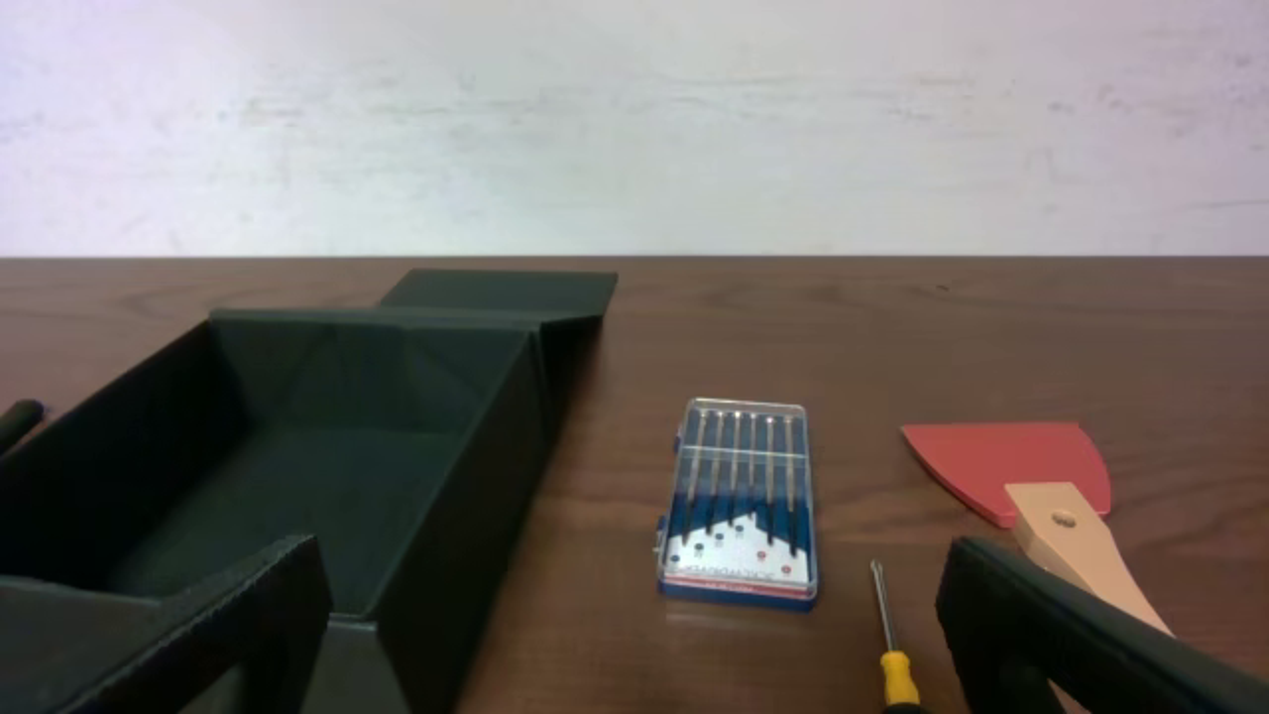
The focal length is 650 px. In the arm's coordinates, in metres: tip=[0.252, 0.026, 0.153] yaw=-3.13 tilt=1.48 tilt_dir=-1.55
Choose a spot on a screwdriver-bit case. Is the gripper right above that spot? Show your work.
Screwdriver-bit case: pixel (738, 524)
Spot straight below the gripper: below the picture
Error right in the picture ≈ 0.042 m
Error up in the picture ≈ 0.167 m
Picture right, in the arm's axes = (cos(yaw), sin(yaw)) = (cos(-3.13), sin(-3.13)) = (-1.000, -0.012)
Picture up, in the arm's axes = (-sin(yaw), cos(yaw)) = (0.012, -1.000)
Move = error right * picture right + error up * picture up = 0.042 * (-1.000, -0.012) + 0.167 * (0.012, -1.000) = (-0.040, -0.168) m
Target = tip + move = (0.252, 0.026) + (-0.040, -0.168) = (0.212, -0.142) m
Distance to move = sqrt((-0.040)^2 + (-0.168)^2) = 0.173 m
Lined up (within 0.02 m)? 0.173 >= 0.02, so no
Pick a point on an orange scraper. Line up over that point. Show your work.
Orange scraper: pixel (1024, 469)
Spot straight below the gripper: below the picture
Error right in the picture ≈ 0.191 m
Error up in the picture ≈ 0.192 m
Picture right, in the arm's axes = (cos(yaw), sin(yaw)) = (cos(-3.13), sin(-3.13)) = (-1.000, -0.012)
Picture up, in the arm's axes = (-sin(yaw), cos(yaw)) = (0.012, -1.000)
Move = error right * picture right + error up * picture up = 0.191 * (-1.000, -0.012) + 0.192 * (0.012, -1.000) = (-0.189, -0.194) m
Target = tip + move = (0.252, 0.026) + (-0.189, -0.194) = (0.063, -0.168) m
Distance to move = sqrt((-0.189)^2 + (-0.194)^2) = 0.271 m
Lined up before the move (within 0.02 m)? 0.271 >= 0.02, so no
